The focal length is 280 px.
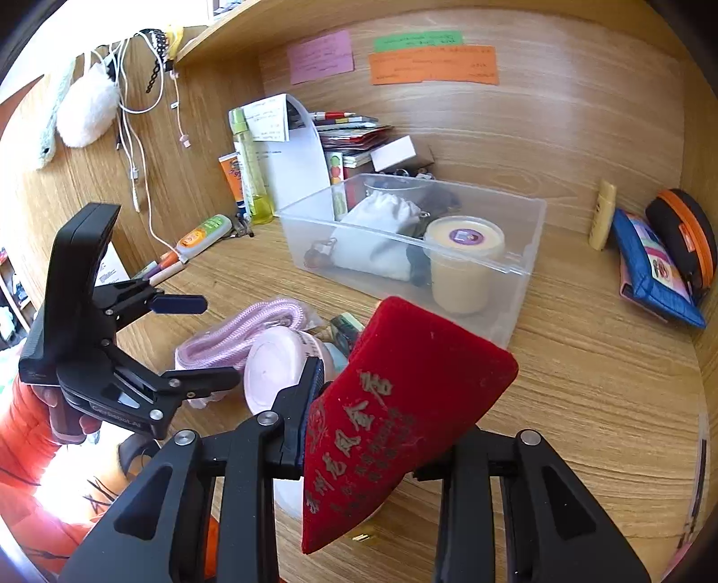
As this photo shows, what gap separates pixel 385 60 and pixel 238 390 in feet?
1.636

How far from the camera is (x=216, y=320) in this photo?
0.897 feet

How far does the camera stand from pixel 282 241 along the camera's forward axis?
0.403 m

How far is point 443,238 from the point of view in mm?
210

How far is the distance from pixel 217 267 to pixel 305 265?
156mm

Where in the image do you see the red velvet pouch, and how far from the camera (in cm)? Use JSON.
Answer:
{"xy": [400, 413], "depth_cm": 5.7}

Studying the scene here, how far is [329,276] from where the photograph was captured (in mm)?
297

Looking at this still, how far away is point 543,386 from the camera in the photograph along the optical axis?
0.163 m

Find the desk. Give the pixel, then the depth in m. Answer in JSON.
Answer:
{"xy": [584, 381], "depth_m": 0.154}

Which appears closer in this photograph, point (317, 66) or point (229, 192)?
point (317, 66)

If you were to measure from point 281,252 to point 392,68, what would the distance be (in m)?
0.350

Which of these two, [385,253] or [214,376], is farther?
[385,253]

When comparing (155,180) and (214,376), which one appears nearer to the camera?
(214,376)

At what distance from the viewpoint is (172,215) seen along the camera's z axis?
40.7 centimetres

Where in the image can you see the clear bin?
(516,274)

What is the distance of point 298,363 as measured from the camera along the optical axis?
144 mm

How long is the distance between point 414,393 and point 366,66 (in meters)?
0.504

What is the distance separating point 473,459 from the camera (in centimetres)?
5.9

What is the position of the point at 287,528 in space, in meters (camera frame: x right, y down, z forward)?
(-0.038, 0.132, 0.115)

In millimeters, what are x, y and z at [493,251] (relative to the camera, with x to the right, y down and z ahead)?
(103, -34, 185)
